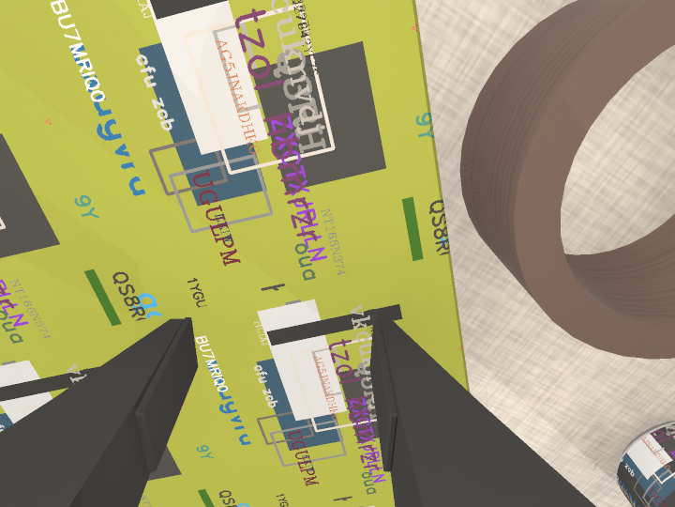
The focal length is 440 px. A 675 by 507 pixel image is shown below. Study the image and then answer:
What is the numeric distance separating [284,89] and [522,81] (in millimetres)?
65

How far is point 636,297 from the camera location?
13.4 centimetres

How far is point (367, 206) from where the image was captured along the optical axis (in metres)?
0.102

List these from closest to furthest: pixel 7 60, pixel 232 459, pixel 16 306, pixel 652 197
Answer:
pixel 7 60
pixel 16 306
pixel 232 459
pixel 652 197

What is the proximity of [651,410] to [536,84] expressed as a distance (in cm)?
17.0

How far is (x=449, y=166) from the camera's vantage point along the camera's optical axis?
150mm

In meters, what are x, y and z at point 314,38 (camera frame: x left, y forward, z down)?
(0.005, 0.088, -0.043)

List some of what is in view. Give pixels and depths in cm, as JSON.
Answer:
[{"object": "box", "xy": [225, 226], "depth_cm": 10.3}]

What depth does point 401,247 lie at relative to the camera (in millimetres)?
106

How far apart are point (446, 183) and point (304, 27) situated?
82mm

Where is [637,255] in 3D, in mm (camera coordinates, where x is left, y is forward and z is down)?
(-106, 155, 1)

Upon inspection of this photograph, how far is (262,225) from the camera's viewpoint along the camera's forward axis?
0.340ft

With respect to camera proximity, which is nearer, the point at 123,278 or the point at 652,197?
the point at 123,278

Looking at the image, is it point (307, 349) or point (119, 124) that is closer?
point (119, 124)

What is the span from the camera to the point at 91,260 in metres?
0.106

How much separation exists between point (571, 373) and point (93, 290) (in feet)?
0.600

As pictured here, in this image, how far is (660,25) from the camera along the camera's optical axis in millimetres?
90

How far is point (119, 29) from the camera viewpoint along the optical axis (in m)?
0.087
